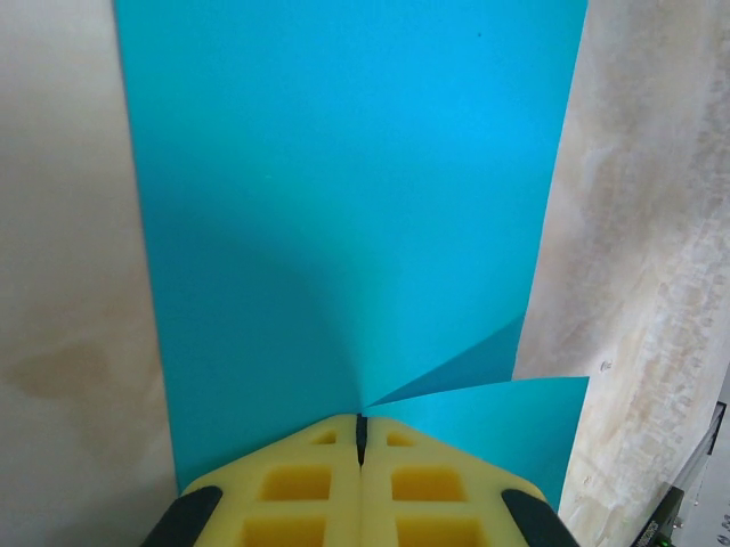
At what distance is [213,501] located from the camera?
0.061m

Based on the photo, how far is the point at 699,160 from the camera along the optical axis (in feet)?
0.730

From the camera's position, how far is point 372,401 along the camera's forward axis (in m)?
0.096

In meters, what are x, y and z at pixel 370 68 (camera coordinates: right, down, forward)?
(0.002, -0.035, 0.074)

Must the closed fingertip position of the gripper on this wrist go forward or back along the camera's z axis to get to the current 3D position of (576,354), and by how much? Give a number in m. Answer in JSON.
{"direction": "forward", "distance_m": 0.080}

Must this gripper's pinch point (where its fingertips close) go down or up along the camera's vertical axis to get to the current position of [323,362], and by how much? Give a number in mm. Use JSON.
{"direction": "up", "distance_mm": 18}

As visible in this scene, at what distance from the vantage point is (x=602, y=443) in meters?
0.233

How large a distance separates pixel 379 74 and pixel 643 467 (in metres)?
0.365

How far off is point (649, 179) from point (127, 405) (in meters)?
0.201

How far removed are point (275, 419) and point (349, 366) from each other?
0.058 feet

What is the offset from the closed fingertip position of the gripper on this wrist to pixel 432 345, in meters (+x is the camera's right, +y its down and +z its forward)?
(0.017, -0.018, 0.012)

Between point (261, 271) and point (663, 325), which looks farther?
point (663, 325)

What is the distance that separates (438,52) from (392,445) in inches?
2.84

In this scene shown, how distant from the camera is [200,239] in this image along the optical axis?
0.063m

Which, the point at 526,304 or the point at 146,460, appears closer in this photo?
the point at 146,460

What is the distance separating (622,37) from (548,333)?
0.094 metres

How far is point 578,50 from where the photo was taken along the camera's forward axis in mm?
119

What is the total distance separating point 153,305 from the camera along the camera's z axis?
6.1 centimetres

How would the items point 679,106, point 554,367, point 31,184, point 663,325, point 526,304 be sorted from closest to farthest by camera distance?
point 31,184 → point 526,304 → point 554,367 → point 679,106 → point 663,325

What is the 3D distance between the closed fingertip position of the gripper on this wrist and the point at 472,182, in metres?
0.061

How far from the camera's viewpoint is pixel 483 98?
0.313 feet

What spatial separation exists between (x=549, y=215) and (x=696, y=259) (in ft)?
0.682

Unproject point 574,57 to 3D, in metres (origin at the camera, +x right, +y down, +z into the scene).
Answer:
(0.057, -0.058, 0.117)

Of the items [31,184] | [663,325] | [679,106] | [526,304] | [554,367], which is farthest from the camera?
[663,325]

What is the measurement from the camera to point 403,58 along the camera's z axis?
78 millimetres

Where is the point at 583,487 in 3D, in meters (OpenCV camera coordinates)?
(0.116, 0.108, 0.228)

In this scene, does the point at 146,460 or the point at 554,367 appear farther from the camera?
the point at 554,367
